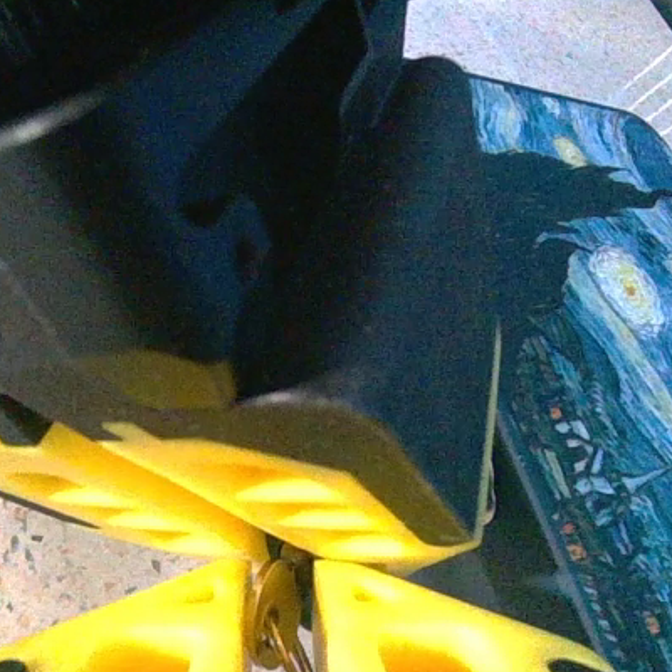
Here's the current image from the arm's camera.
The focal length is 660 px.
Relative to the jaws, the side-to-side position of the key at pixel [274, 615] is 0.1 cm left.
